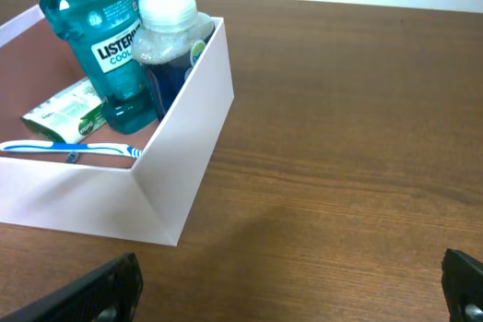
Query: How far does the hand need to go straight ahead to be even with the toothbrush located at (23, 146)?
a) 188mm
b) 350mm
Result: a
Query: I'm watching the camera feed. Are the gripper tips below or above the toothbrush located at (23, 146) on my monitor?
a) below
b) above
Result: a
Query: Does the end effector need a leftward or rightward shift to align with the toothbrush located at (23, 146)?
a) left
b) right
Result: a
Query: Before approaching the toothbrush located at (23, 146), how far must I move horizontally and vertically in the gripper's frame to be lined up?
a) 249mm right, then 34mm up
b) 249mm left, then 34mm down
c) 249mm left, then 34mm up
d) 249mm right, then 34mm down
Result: b
